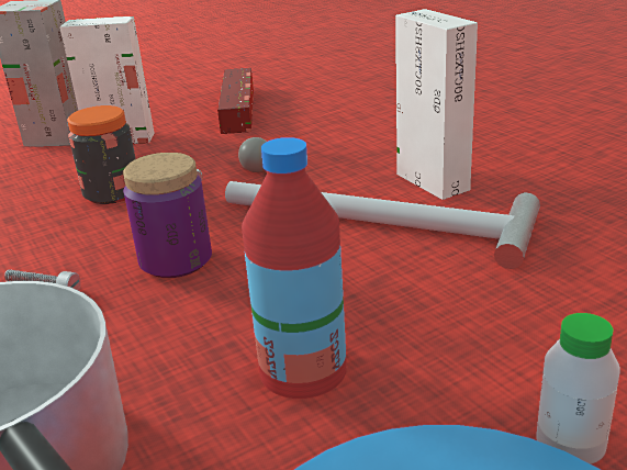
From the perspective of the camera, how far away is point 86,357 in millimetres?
555

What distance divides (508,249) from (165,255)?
1.041 ft

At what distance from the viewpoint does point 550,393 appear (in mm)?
471

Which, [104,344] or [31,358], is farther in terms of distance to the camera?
[31,358]

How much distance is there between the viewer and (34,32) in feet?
3.175

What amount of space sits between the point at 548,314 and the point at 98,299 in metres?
0.401

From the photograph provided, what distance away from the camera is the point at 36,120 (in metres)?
1.028

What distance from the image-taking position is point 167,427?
0.538 meters

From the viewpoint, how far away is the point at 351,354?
0.599 m

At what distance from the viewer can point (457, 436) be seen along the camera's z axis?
0.491m

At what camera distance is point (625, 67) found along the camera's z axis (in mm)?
1197

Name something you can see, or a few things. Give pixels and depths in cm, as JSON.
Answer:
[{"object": "box", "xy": [435, 100], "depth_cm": 78.5}, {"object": "bottle", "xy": [579, 388], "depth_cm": 45.4}, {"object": "jar", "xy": [167, 214], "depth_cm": 68.0}]

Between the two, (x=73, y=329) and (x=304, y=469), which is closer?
(x=304, y=469)

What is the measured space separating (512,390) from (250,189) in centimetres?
38.7

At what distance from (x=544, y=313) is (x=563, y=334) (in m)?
0.179

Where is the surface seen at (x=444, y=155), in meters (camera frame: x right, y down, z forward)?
(0.140, -0.085, 0.801)

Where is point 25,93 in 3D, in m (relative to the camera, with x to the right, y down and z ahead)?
(-0.386, -0.189, 1.011)
